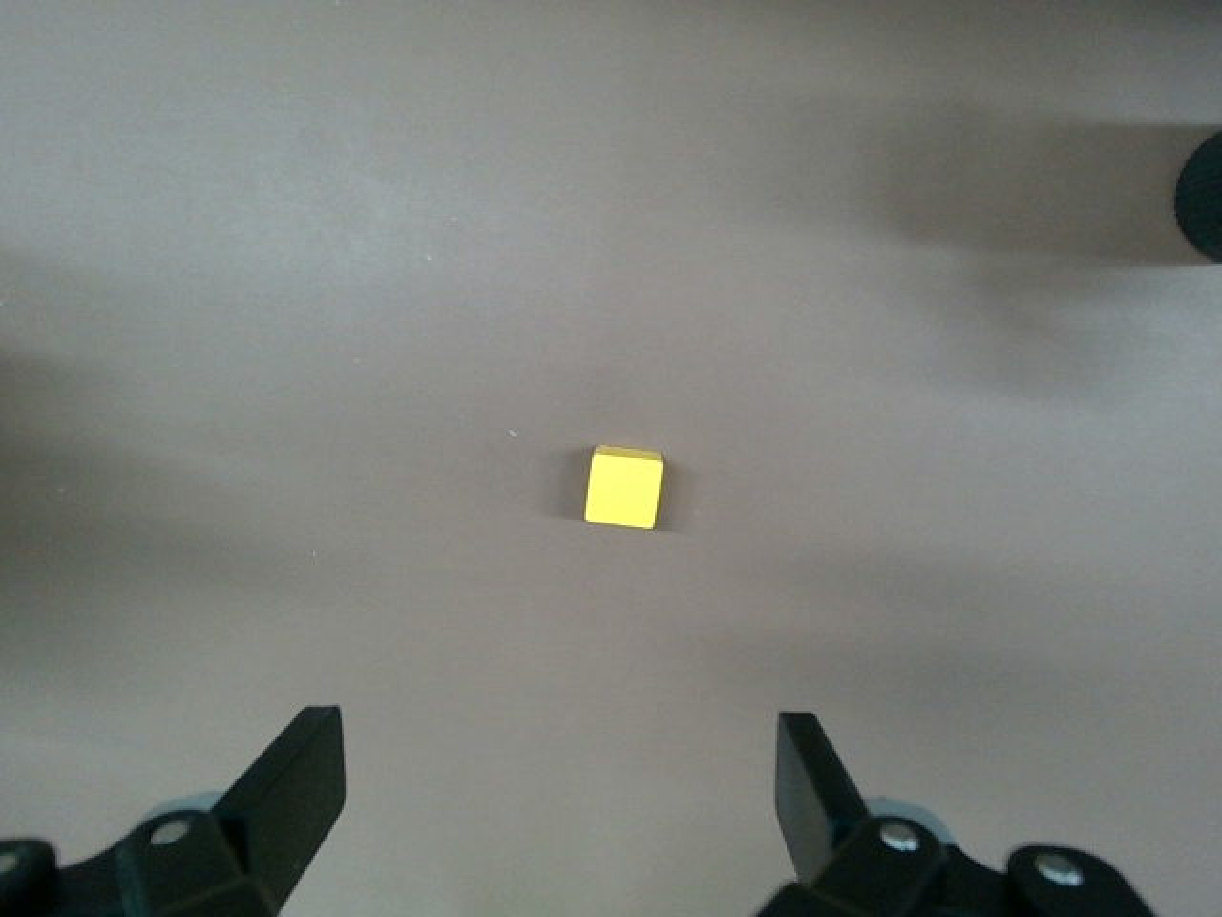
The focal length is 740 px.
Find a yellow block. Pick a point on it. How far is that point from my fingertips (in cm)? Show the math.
Where the fingertips would meet: at (567, 730), depth ≈ 16.4 cm
Yellow block: at (623, 490), depth ≈ 52.2 cm
Forward = object depth − fingertip depth = 52.2 − 16.4 = 35.8 cm
Right of the fingertips ≈ 1.6 cm
Down from the fingertips ≈ -4.0 cm
Straight-line distance = √(forward² + right² + down²) = √(35.8² + 1.6² + (-4.0)²) = 36.1 cm
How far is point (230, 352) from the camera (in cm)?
56.9
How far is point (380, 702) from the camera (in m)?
0.606
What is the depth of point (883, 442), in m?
0.562
